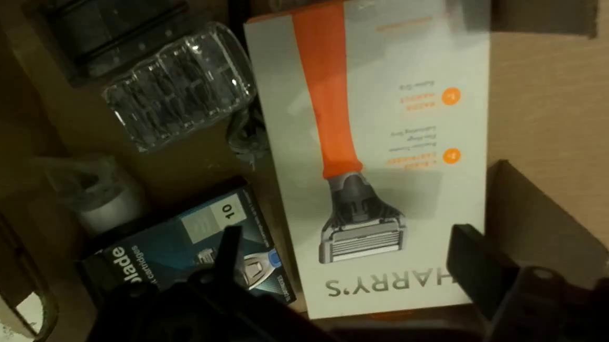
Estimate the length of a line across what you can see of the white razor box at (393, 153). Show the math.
Actual size ≈ 11.2 cm
Endpoints: (275, 165), (487, 144)
Size in the image = √((487 - 275)² + (165 - 144)²) = 213 px
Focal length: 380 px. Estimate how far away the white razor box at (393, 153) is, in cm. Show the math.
Depth = focal length × actual size / size in the image = 380 × 11.2 / 213 = 20.0 cm
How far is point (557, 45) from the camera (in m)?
0.202
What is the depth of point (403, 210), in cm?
22.0
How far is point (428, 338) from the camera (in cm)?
9.2
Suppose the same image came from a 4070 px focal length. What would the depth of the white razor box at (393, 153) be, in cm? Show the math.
Depth = focal length × actual size / size in the image = 4070 × 11.2 / 213 = 214.0 cm
